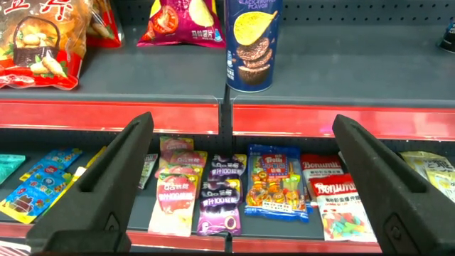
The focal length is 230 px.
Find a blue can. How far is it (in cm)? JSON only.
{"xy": [252, 15], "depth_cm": 24.6}
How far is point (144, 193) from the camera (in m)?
0.661
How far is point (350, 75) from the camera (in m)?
0.332
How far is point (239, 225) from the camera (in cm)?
58.3
